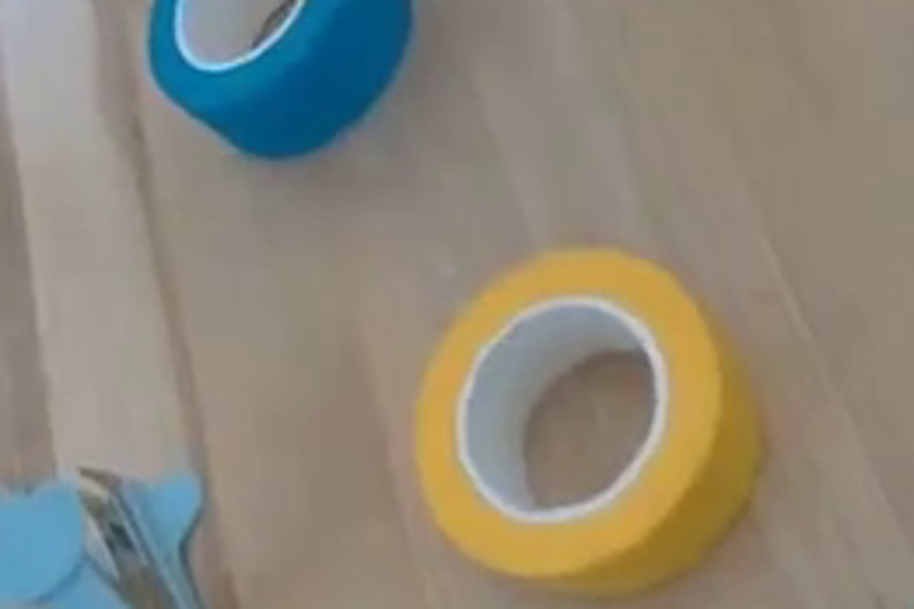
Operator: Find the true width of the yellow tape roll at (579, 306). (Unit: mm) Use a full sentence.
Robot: The yellow tape roll at (579, 306) has a width of 61 mm.
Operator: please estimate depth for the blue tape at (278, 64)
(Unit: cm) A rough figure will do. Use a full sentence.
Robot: Measured from the camera, the blue tape at (278, 64) is 26 cm away.
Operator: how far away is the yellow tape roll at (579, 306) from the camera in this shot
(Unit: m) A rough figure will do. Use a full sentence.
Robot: The yellow tape roll at (579, 306) lies at roughly 0.21 m from the camera.
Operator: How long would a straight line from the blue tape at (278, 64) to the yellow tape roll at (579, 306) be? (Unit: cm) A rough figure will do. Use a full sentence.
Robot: A straight line from the blue tape at (278, 64) to the yellow tape roll at (579, 306) would be 11 cm long.
